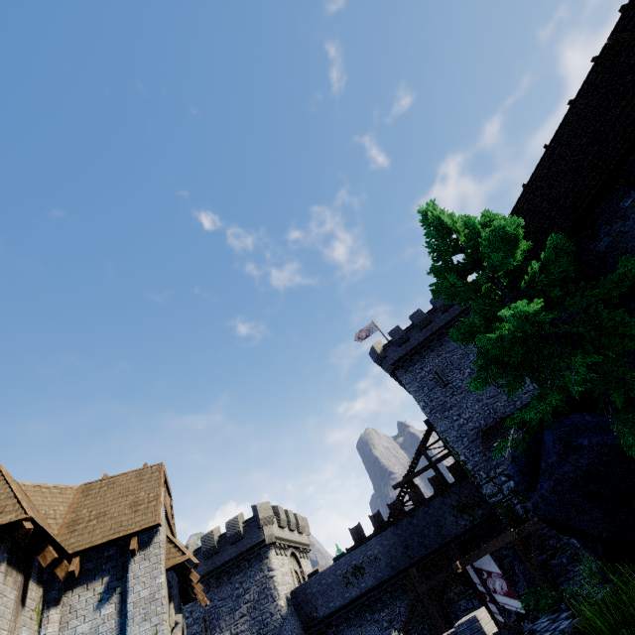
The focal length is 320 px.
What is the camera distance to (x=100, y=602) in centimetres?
923

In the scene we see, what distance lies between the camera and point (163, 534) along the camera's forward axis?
10.7 m

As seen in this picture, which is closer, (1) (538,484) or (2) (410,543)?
(1) (538,484)

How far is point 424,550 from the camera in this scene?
930 inches

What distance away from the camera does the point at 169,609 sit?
32.3 ft

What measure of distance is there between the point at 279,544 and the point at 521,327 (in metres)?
30.7

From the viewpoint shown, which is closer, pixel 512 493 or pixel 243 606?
pixel 512 493

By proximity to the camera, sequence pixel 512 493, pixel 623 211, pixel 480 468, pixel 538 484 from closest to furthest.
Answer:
1. pixel 538 484
2. pixel 623 211
3. pixel 512 493
4. pixel 480 468

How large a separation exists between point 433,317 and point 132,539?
2664 centimetres

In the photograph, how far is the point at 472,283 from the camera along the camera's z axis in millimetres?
8531

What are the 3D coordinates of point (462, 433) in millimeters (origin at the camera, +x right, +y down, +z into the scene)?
(11173, 8885, 24406)

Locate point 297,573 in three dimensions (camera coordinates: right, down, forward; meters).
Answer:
(-1.93, 24.31, 30.09)

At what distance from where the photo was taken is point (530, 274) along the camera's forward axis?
785 cm

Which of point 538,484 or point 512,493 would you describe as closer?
point 538,484

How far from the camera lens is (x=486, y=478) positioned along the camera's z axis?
2233 centimetres

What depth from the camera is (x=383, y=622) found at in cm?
2297

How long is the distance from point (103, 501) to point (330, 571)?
70.7 feet

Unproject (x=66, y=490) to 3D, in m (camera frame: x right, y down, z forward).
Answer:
(-9.65, 6.67, 12.23)

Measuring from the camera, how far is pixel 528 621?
65.1 ft

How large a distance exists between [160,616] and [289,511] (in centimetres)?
2647

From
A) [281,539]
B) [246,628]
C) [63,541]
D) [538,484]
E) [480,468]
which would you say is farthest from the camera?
[281,539]

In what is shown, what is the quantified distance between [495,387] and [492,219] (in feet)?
65.6

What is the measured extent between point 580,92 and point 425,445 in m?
27.8
